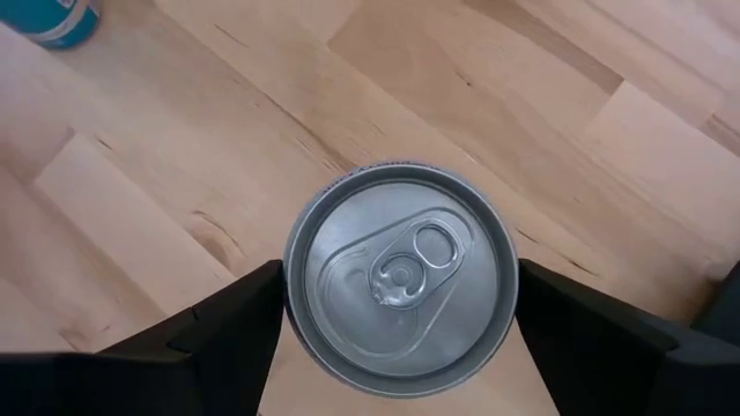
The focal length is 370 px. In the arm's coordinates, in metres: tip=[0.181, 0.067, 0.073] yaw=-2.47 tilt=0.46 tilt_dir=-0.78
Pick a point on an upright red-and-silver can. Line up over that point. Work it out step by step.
Upright red-and-silver can: pixel (400, 277)
Going straight down, the gripper lands at: (402, 274)
Offset right in the image ≈ -0.001 m
Offset up in the image ≈ 0.000 m
Image right, in the arm's axes = (cos(yaw), sin(yaw)) = (cos(-2.47), sin(-2.47)) = (-0.783, -0.622)
Image up, in the arm's axes = (-sin(yaw), cos(yaw)) = (0.622, -0.783)
Move = offset right * image right + offset up * image up = -0.001 * (-0.783, -0.622) + 0.000 * (0.622, -0.783) = (0.001, 0.001) m
New position = tip + move = (0.181, 0.067) + (0.001, 0.001) = (0.182, 0.068) m
Distance to move = sqrt(0.001^2 + 0.001^2) = 0.001 m
Lined up before the move (within 0.02 m)? 0.001 < 0.02, so yes
